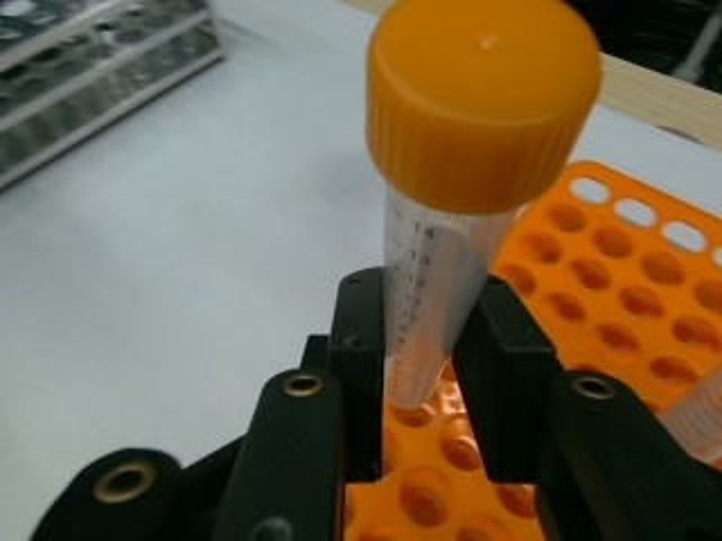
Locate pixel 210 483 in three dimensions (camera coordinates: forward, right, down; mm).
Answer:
(64, -19, 28)

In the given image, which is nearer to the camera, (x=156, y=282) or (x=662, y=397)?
(x=662, y=397)

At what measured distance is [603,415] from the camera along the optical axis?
0.202 ft

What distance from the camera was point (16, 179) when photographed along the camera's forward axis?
1.046 ft

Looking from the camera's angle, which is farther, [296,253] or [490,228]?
[296,253]

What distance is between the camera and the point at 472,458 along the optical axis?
16.4 cm

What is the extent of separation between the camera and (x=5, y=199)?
1.013 feet

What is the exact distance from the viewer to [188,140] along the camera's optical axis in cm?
33.2

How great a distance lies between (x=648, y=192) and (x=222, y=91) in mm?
290

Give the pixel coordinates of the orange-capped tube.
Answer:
(452, 226)

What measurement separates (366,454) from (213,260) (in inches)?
8.54

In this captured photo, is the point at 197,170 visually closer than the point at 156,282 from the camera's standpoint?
No

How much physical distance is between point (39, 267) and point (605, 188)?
0.991ft

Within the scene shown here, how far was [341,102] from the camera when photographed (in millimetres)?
348

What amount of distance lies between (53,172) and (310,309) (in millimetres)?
206

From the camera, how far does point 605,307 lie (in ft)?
0.63

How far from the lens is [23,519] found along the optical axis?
20.3 centimetres

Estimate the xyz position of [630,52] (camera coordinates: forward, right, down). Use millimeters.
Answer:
(1462, 818, -661)
